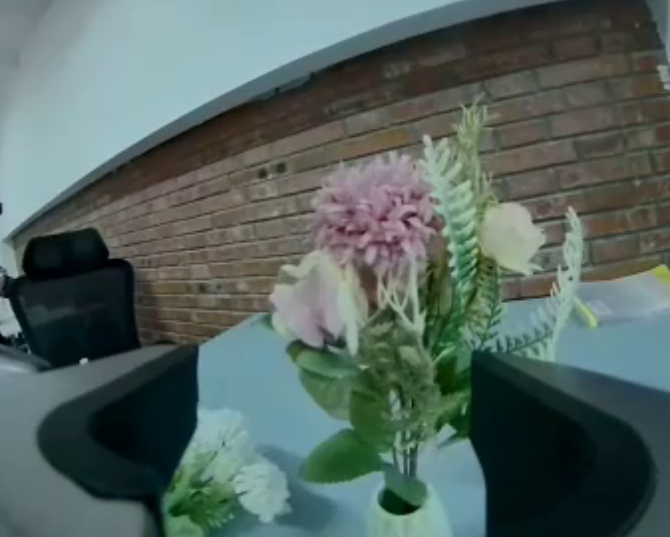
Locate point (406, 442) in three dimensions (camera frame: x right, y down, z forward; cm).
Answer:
(3.1, 7.8, 12.8)

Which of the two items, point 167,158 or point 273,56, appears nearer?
point 273,56

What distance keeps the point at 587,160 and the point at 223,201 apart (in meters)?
1.050

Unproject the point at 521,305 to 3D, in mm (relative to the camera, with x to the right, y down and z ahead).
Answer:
(427, 97, 637)

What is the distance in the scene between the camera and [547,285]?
24.71 inches

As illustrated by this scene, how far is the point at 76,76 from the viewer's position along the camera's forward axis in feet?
3.587

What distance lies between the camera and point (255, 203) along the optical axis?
91.6 centimetres

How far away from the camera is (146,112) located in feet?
2.860

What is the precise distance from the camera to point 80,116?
3.659 feet

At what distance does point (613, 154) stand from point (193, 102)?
1123 mm

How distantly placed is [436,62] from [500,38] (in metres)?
0.166

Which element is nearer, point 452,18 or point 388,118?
point 452,18

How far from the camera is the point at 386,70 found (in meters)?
0.649

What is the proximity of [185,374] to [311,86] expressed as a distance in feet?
2.795

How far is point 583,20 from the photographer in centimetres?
42.1

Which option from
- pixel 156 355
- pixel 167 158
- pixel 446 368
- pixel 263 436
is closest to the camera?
pixel 156 355

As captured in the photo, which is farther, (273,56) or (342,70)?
(342,70)

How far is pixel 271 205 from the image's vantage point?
0.891 metres

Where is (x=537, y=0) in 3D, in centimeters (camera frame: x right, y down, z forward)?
(44.9, -55.3, 41.2)

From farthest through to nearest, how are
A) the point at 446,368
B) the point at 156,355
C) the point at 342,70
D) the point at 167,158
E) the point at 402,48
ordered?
the point at 167,158, the point at 342,70, the point at 402,48, the point at 446,368, the point at 156,355

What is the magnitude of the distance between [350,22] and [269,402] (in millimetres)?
781

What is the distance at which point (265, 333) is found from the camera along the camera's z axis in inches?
31.77

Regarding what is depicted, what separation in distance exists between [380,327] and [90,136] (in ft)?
5.385
